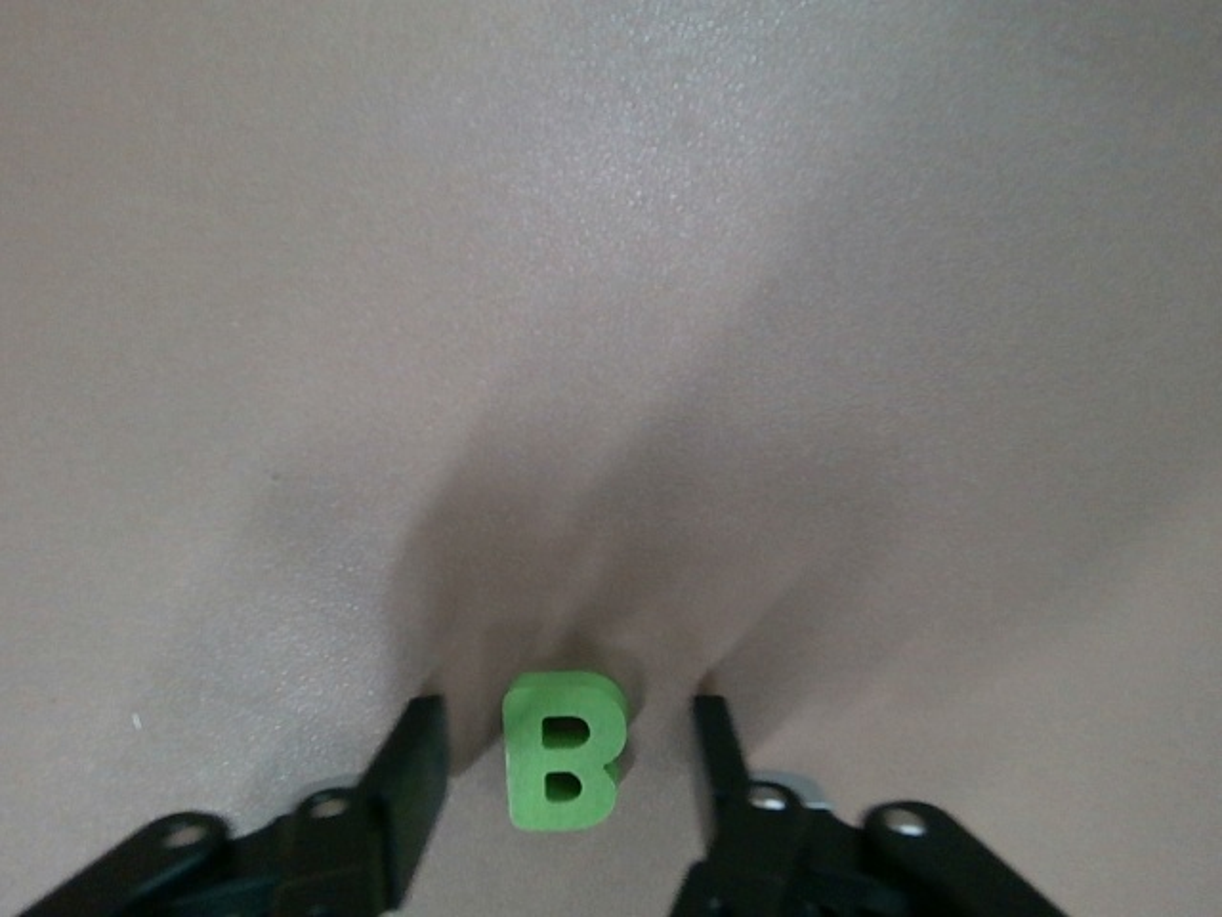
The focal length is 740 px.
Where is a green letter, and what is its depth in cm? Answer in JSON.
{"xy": [566, 717], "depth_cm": 15.5}
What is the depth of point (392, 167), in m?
0.14
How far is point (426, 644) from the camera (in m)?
0.15
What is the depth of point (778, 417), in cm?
14.8
